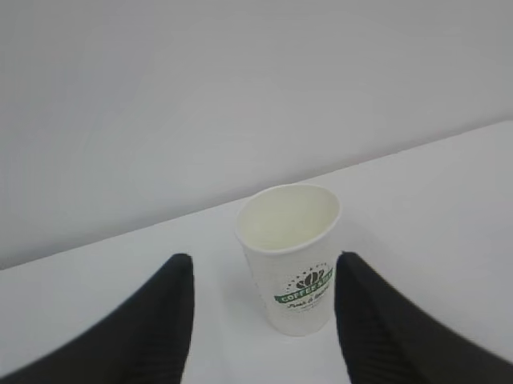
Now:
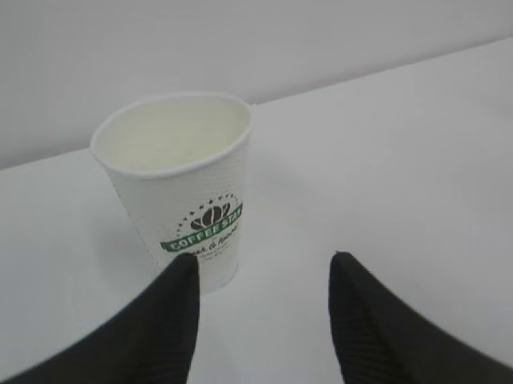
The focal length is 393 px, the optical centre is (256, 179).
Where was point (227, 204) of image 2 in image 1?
[322, 270]
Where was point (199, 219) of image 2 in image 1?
[303, 281]
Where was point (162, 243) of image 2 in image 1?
[275, 296]
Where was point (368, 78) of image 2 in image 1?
[445, 143]
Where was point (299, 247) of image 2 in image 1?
hidden
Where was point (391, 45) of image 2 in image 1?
[467, 111]
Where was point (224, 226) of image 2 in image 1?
[319, 285]
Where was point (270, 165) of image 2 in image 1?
[353, 228]
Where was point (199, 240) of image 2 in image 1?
[301, 296]
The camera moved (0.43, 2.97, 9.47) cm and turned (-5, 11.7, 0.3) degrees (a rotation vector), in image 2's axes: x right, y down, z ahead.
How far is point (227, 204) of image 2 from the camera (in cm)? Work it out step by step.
In image 1: (322, 270)
Lens distortion: small
Corrected for the turn = (322, 270) rotated by (5, -11.7, -0.3) degrees = (241, 233)
Disparity in y = 233 − 204 = 29 px
Pixels from centre = 233 − 179 = 54 px
Depth = (focal length × move down − pixels from centre × move ahead) / disparity = (393 × 2.97 − 54 × 9.47) / 29 = (1167.21 − 511.38) / 29 = 655.83 / 29 = 22.6 cm
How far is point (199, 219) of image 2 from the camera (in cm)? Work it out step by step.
In image 1: (303, 281)
Lens distortion: small
Corrected for the turn = (303, 281) rotated by (5, -11.7, -0.3) degrees = (223, 245)
Disparity in y = 245 − 219 = 26 px
Pixels from centre = 245 − 179 = 66 px
Depth = (focal length × move down − pixels from centre × move ahead) / disparity = (393 × 2.97 − 66 × 9.47) / 26 = (1167.21 − 625.02) / 26 = 542.19 / 26 = 20.9 cm
